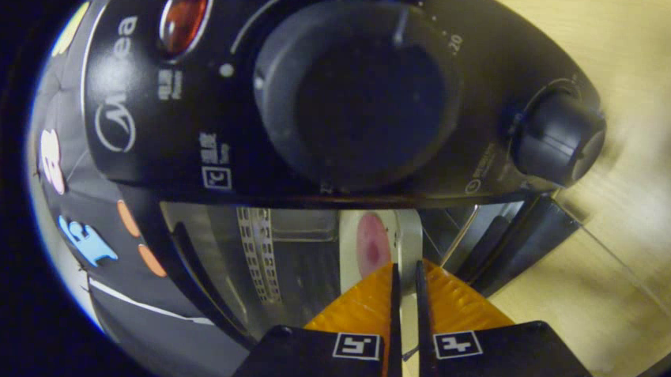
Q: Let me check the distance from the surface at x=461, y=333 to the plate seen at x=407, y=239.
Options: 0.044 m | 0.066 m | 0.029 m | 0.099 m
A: 0.066 m
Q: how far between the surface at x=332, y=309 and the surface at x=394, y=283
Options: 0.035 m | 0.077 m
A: 0.035 m
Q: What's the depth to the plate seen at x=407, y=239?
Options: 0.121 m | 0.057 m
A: 0.121 m
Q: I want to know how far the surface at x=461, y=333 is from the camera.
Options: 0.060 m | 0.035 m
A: 0.060 m
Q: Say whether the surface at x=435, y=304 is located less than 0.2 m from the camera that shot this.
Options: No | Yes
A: Yes
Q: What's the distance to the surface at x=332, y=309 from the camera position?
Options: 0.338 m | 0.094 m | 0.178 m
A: 0.094 m
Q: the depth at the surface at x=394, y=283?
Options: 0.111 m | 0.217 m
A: 0.111 m
